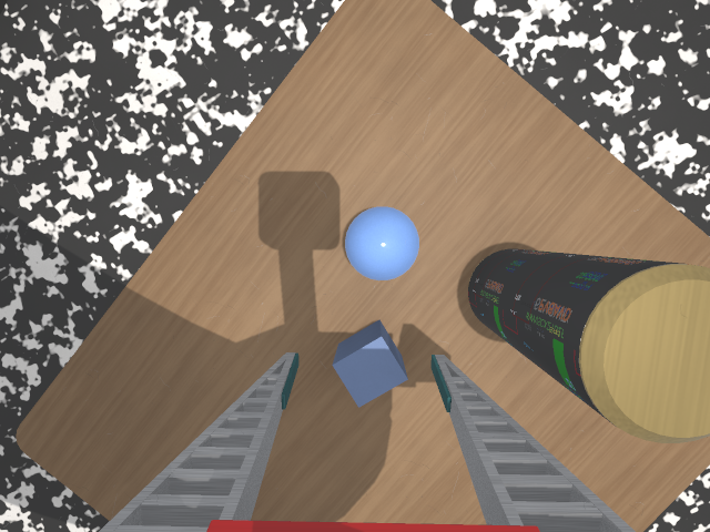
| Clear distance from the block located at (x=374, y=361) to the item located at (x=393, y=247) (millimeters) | 28 |
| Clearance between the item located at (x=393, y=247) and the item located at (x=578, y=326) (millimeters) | 39 |
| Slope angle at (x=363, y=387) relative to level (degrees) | 0 |
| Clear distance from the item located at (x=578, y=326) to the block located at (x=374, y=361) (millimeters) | 53 |
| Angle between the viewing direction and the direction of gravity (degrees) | 5 |
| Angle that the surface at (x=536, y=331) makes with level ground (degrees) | 90 |
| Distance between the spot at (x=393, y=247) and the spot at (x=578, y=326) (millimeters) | 100 |
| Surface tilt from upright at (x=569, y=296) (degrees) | 0 |
